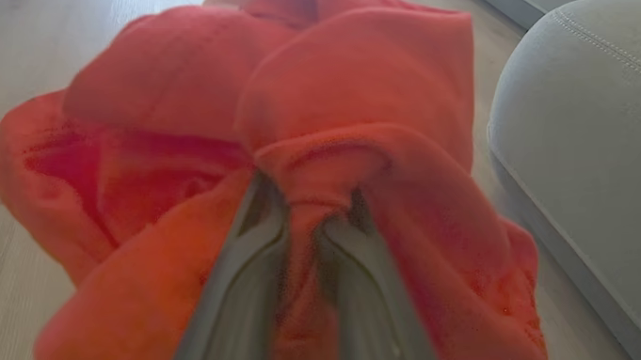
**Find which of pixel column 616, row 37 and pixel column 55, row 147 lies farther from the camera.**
pixel column 616, row 37

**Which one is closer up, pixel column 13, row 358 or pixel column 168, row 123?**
pixel column 168, row 123

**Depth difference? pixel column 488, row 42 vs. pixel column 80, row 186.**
1120 mm

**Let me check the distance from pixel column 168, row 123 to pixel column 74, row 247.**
40 mm

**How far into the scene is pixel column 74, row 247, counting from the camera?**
115 mm

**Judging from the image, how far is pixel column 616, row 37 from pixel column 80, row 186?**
581 mm

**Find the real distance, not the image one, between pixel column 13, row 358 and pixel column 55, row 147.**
619 mm

